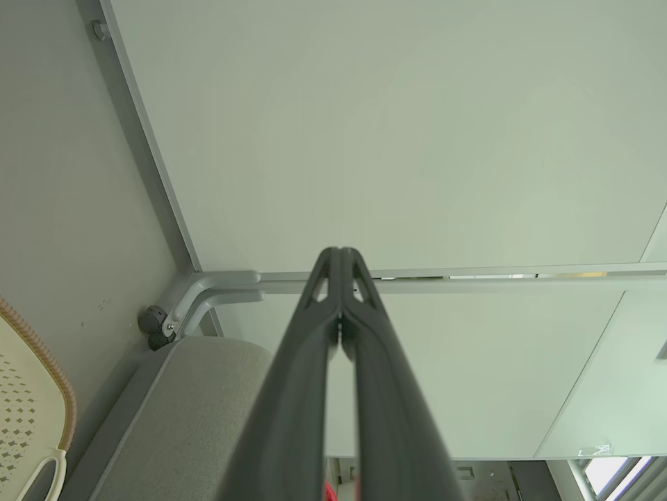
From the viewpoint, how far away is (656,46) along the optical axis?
0.57m

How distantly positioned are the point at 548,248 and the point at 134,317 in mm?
998

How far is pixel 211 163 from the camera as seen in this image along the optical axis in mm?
747

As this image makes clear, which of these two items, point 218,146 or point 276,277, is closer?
point 218,146

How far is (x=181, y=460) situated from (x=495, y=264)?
795 millimetres

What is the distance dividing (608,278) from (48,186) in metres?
1.26

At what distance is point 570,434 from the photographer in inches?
51.29

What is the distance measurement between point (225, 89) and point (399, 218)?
469 millimetres

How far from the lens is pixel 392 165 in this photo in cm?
73.2

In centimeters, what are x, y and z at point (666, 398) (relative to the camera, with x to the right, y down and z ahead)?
(115.8, 51.6, 114.9)

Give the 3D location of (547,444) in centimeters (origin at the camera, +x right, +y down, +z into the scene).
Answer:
(85.5, 77.7, 135.7)

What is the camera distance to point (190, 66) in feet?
2.07

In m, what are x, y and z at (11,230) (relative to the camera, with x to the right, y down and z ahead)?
(-0.482, -0.029, 0.486)

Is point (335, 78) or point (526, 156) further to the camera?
point (526, 156)

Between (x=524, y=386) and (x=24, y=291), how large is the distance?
4.468 ft

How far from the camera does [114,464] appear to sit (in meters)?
0.53

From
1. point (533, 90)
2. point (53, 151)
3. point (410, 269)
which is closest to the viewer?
point (53, 151)

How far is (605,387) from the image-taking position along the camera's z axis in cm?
112.8

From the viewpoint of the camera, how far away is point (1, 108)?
18.30 inches

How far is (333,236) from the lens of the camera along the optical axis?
0.85m

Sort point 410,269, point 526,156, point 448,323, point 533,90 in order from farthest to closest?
point 448,323 → point 410,269 → point 526,156 → point 533,90

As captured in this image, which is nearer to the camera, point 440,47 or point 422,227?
point 440,47

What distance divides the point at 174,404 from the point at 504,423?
1221 mm
